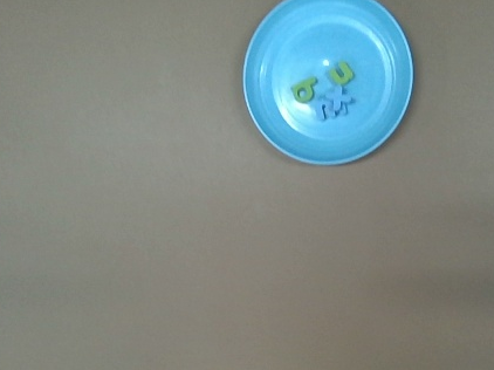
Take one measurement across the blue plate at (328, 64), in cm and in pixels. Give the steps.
Actual size ≈ 19.8 cm
Opposite edges: (244, 76), (412, 76)
Apparent size = 412 − 244 = 168 px
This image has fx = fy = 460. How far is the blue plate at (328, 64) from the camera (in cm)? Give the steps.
Depth = focal length × actual size ÷ apparent size = 460 × 19.8 ÷ 168 = 54.2 cm
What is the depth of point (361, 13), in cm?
52.2
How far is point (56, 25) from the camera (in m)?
0.571
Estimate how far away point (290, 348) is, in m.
0.617
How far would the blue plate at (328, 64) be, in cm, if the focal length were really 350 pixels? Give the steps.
Depth = focal length × actual size ÷ apparent size = 350 × 19.8 ÷ 168 = 41.2 cm
